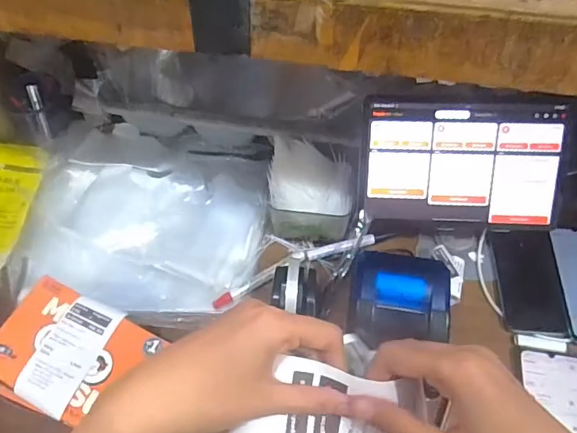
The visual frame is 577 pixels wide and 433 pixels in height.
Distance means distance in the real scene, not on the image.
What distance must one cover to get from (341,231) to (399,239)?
0.290 feet

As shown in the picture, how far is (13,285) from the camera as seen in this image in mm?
613

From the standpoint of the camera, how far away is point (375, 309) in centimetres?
53.1

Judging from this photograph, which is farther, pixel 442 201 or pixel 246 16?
pixel 442 201

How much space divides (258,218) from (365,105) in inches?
8.39

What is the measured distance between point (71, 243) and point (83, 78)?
329mm

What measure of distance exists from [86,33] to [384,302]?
0.408 m

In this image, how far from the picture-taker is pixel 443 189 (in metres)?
0.595

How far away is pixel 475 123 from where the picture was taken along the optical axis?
22.68 inches

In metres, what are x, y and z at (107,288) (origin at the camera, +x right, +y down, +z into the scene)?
(-0.255, 0.101, 0.634)

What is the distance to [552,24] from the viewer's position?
30.3 cm

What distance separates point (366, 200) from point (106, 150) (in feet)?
1.323

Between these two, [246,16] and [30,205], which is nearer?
[246,16]

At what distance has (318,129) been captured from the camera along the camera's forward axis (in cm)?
64.0

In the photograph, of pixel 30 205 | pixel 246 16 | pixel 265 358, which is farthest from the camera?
pixel 30 205

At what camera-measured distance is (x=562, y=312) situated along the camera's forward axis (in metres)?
0.604

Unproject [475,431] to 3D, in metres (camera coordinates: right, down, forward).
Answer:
(0.093, 0.107, 0.232)

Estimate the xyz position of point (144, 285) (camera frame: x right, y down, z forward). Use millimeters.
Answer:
(-200, 95, 629)

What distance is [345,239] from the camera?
25.20 inches

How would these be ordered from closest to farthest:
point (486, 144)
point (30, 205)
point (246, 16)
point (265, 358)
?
point (265, 358) → point (246, 16) → point (486, 144) → point (30, 205)

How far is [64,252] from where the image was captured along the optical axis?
616 millimetres

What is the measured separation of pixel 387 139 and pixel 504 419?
41.3cm

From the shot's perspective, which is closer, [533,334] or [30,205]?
[533,334]
